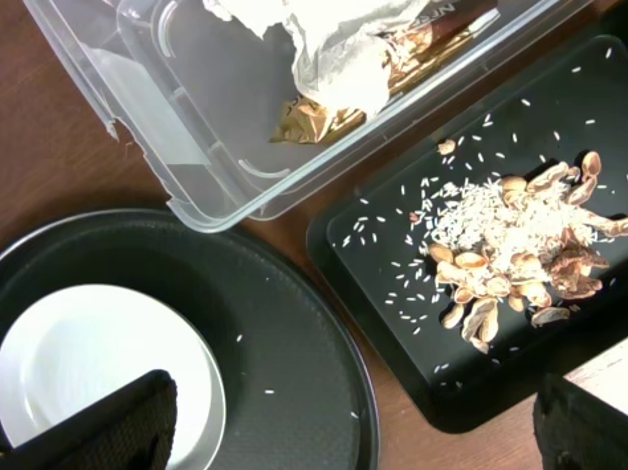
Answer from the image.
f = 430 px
1. Operator question: how far should I jog the arm left/right and up/down to center on the brown wrapper at pixel (425,45)? I need it in centimeters. A rough figure will do. Format: JSON Use signs: + is left and down.
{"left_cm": -5, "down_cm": -7}
2. From the tips of the fingers, how far forward along the approach axis is the brown wrapper at pixel (425,45)? I need it in centimeters. A rough figure will do. Format: JSON
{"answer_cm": 23}
